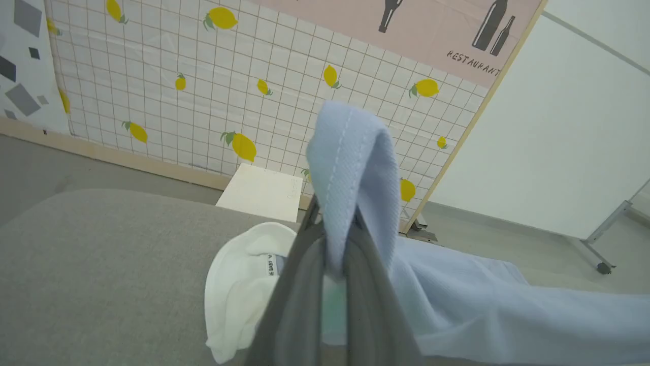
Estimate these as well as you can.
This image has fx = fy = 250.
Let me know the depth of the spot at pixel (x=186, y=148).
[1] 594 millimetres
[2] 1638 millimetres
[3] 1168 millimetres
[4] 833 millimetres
4
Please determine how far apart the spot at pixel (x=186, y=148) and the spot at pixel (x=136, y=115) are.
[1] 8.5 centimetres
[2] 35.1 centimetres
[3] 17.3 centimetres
3
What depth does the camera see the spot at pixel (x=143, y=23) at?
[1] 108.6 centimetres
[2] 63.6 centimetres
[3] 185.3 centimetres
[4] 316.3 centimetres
2
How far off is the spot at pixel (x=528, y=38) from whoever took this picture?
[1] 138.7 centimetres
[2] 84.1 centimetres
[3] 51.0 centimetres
2
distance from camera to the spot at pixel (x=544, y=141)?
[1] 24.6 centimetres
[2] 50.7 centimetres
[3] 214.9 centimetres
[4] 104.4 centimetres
4
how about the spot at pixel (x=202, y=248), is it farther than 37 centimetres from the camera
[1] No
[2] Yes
1
